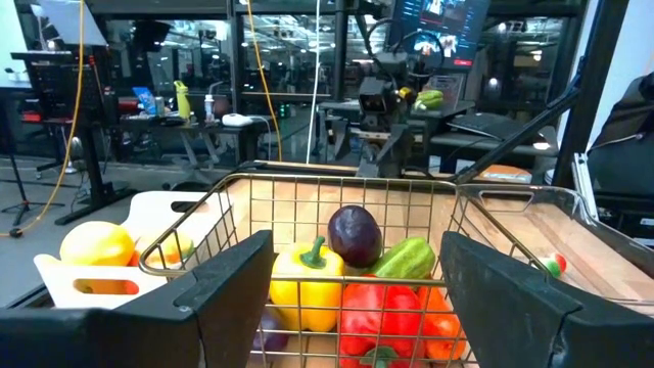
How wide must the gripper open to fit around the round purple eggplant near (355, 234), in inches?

~2.2 in.

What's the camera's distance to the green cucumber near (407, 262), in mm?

~357 mm.

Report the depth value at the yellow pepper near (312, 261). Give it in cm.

~31.3 cm.

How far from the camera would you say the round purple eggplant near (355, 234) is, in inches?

~13.3 in.

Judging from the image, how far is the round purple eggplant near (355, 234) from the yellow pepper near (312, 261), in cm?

~5.4 cm.

